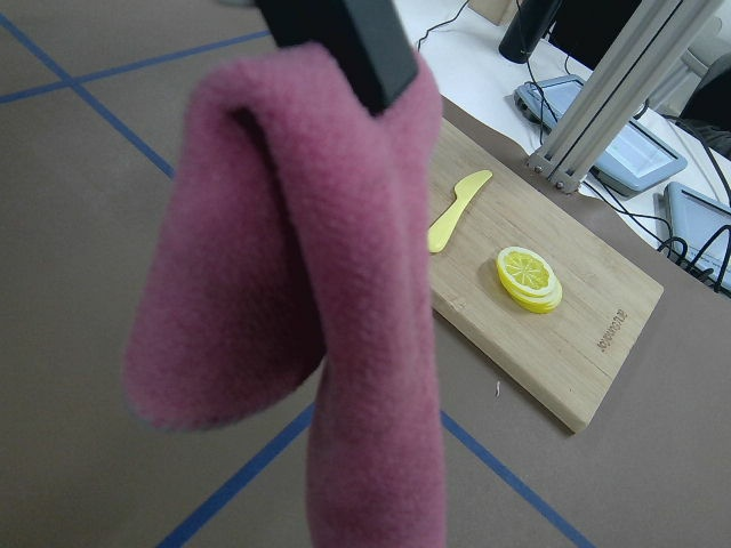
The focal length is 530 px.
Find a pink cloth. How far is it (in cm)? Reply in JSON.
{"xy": [292, 257], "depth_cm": 9.6}
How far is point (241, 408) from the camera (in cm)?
10.9
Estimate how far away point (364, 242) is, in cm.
8.6
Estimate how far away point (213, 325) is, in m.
0.099
